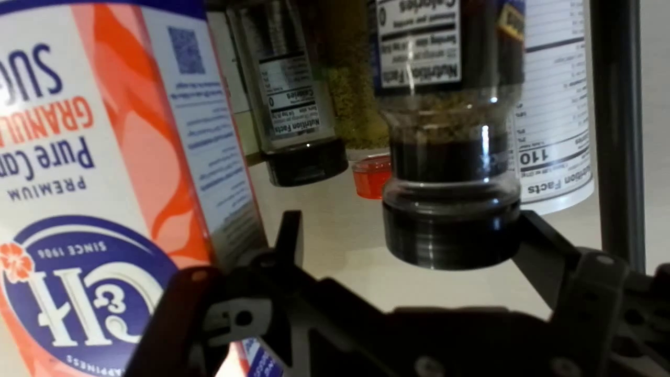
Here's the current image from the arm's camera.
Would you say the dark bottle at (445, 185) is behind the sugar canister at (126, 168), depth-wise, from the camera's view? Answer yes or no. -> Yes
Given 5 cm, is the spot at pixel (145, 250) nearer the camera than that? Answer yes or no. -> No
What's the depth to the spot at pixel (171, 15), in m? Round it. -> Maybe 0.11 m.
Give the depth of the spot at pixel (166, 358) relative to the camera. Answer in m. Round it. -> The depth is 0.08 m.
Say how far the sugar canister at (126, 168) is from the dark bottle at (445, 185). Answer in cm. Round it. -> They're about 10 cm apart.
